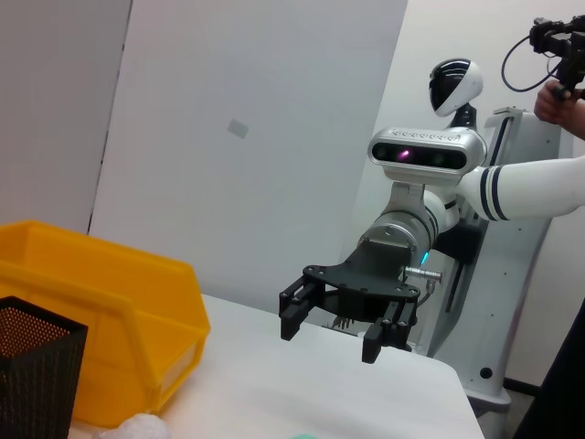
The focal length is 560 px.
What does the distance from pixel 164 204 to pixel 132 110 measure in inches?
5.95

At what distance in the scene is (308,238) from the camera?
0.873m

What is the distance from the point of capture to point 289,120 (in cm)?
84.7

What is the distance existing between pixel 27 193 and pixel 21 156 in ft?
0.175

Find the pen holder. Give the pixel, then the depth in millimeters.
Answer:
[32, 366], 348 millimeters

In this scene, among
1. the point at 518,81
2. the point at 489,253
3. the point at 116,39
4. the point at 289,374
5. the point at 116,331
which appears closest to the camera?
the point at 116,331

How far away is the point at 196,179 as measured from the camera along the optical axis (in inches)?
34.16

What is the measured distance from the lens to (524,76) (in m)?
2.023

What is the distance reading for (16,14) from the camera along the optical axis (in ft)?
1.927

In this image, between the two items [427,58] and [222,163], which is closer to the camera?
[222,163]

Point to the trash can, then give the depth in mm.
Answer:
[110, 311], 444 mm

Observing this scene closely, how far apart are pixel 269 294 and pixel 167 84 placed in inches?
14.23

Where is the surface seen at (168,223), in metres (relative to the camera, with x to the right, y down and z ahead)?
(-0.186, 0.003, 0.880)

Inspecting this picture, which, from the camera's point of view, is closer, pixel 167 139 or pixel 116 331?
pixel 116 331

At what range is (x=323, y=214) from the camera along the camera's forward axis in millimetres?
867

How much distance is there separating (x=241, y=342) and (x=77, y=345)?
345 millimetres

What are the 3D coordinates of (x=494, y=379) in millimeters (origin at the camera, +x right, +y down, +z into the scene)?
(522, 394, 1408)

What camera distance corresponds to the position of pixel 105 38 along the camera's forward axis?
0.786 metres

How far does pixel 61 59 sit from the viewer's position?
69.0 cm
